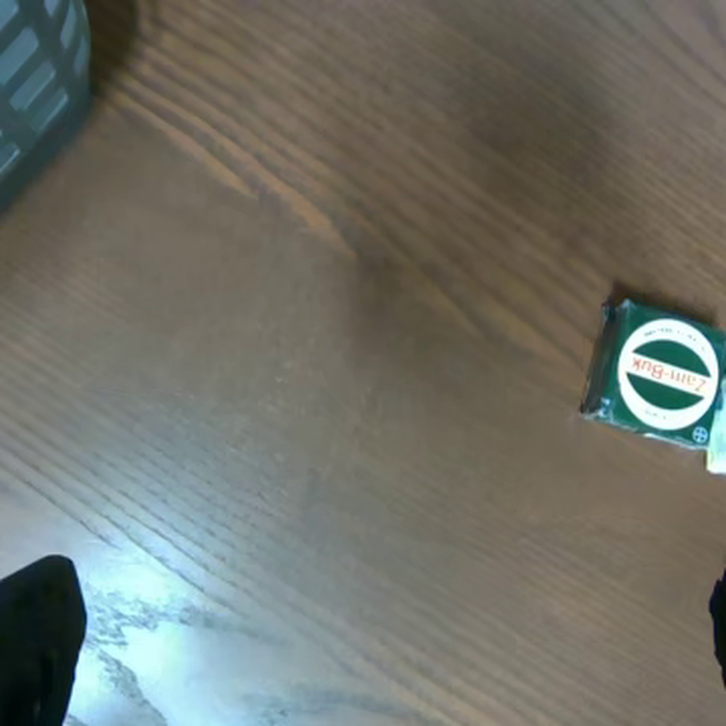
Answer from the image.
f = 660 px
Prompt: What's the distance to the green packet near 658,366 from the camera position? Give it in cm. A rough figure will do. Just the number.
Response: 33

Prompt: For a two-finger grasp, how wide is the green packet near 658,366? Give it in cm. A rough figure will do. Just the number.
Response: 6

